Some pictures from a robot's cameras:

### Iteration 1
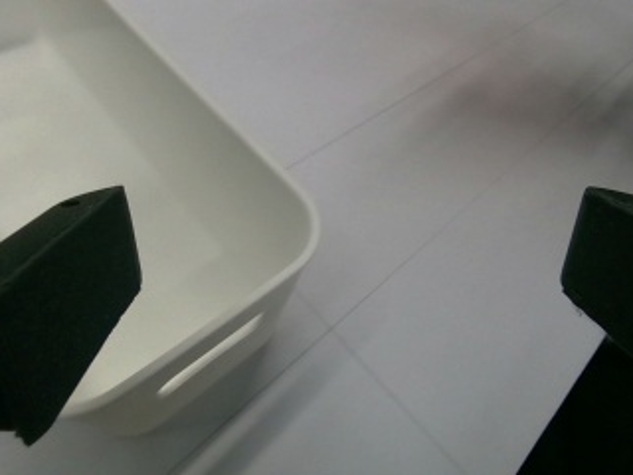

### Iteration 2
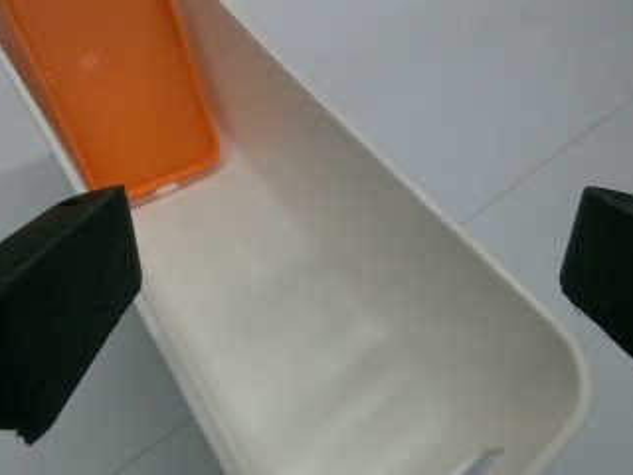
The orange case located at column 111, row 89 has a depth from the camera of 221 mm.
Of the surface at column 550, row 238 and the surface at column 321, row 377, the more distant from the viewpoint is the surface at column 550, row 238.
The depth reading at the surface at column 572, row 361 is 118 mm.
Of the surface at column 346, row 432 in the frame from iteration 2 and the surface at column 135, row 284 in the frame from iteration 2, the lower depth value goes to the surface at column 135, row 284 in the frame from iteration 2.
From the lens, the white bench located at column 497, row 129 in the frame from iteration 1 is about 322 mm away.
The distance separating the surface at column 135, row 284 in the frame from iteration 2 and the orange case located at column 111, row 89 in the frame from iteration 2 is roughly 172 mm.
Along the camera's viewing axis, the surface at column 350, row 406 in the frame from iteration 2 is 195 mm out.
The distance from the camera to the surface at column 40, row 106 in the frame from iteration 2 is 200 mm.
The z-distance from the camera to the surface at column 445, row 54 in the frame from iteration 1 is 360 mm.
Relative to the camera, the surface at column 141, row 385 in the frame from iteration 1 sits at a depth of 109 mm.
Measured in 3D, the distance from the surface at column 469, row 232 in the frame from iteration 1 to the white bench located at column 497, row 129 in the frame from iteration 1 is 105 mm.
